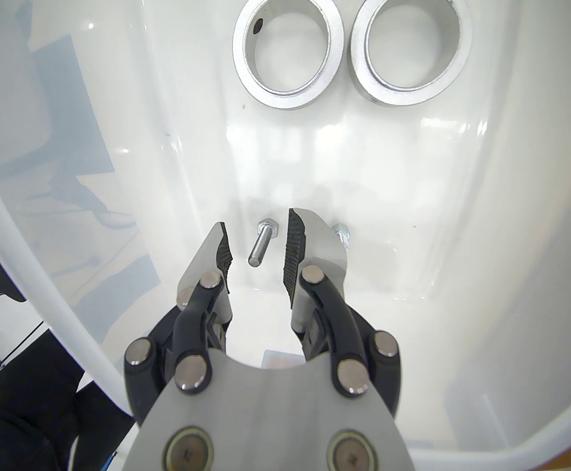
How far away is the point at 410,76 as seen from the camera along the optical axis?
0.10m

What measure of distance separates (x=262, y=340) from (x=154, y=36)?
0.819ft

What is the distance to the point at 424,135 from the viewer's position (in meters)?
0.11

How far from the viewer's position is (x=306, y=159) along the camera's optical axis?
0.12 meters

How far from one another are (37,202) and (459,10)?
30.0cm

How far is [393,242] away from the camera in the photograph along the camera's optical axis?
0.455ft

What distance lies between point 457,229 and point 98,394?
2.792 ft

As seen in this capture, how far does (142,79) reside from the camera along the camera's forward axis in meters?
0.12

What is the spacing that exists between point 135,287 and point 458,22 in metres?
0.29

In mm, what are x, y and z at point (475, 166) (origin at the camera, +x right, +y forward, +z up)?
(107, 108, 32)

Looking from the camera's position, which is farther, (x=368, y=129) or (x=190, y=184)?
(x=190, y=184)

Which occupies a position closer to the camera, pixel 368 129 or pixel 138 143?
pixel 368 129

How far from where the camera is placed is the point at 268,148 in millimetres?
127

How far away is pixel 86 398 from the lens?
0.53 meters

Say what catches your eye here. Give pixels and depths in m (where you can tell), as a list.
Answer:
- silver bolt (260, 243): 0.133 m
- clear tray (491, 177)

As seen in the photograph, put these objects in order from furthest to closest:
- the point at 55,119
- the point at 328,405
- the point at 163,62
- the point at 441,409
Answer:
the point at 441,409
the point at 55,119
the point at 163,62
the point at 328,405

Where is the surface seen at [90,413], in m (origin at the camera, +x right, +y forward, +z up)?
(-0.478, 0.508, -0.488)

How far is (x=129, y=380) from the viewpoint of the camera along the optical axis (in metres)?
0.06
